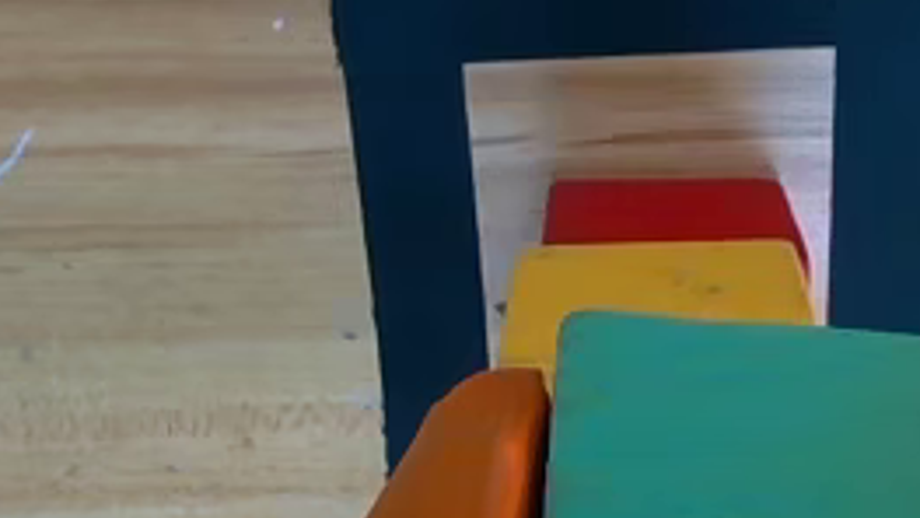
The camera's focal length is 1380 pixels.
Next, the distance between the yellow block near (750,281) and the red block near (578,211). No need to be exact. 53 mm
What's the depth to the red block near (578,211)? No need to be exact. 226 mm
